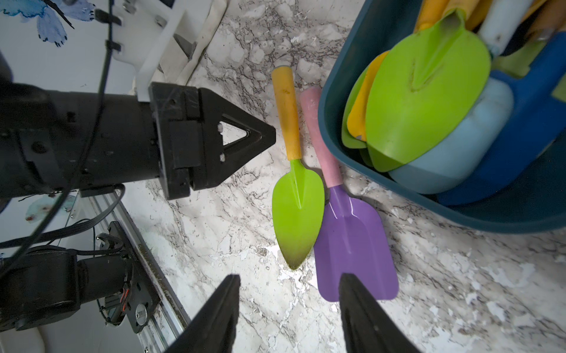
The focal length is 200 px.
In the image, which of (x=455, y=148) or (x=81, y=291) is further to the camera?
(x=81, y=291)

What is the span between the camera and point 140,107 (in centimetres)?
11.6

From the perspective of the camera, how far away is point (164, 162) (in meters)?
0.116

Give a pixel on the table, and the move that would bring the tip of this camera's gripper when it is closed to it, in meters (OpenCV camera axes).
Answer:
[232, 220], offset (-0.072, 0.009, 0.182)

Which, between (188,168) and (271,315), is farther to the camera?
(271,315)

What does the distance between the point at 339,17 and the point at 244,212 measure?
25.7 cm

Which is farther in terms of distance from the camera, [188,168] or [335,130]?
[335,130]

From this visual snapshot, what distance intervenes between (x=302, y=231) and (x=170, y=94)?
6.58 inches

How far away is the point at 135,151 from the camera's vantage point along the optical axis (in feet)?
0.376

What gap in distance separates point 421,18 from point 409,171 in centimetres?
12.1

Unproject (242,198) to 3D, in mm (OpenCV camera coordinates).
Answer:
(-57, 30, 274)

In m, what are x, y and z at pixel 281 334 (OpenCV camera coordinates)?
(-0.003, 0.170, 0.226)

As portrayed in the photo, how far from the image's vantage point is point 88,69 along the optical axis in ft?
1.400

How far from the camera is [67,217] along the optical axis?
51.9 cm

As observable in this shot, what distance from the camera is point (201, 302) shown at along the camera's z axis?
0.285 metres

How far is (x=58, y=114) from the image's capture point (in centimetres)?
9.4

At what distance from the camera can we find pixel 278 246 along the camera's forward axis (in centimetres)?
24.1

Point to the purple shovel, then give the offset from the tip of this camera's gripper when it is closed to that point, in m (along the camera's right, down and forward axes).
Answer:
[351, 242], offset (0.067, 0.012, 0.103)

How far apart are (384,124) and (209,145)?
136 millimetres

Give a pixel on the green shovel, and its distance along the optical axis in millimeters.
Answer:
[297, 210], 231 millimeters
